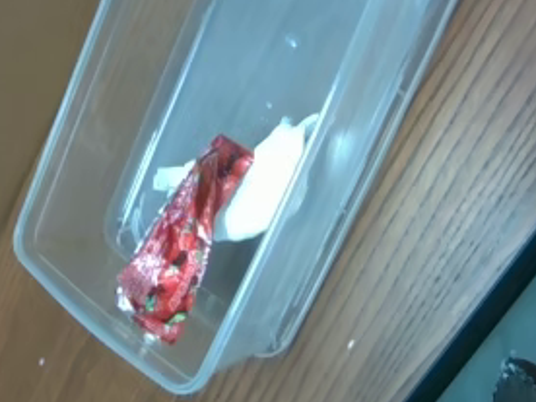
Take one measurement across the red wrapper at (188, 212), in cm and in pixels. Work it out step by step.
Real size ≈ 13.1 cm
Endpoints: (141, 325), (221, 137)
Apparent size = √((221 - 141)² + (325 - 137)²) = 204 px
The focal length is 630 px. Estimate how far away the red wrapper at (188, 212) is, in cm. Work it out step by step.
Distance from the camera = focal length · real size / apparent size = 630 · 13.1 / 204 = 40.5 cm
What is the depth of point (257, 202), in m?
0.42
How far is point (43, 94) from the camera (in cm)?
57.3
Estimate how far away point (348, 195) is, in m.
0.41
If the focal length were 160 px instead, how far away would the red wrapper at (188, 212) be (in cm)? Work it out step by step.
Distance from the camera = focal length · real size / apparent size = 160 · 13.1 / 204 = 10.3 cm
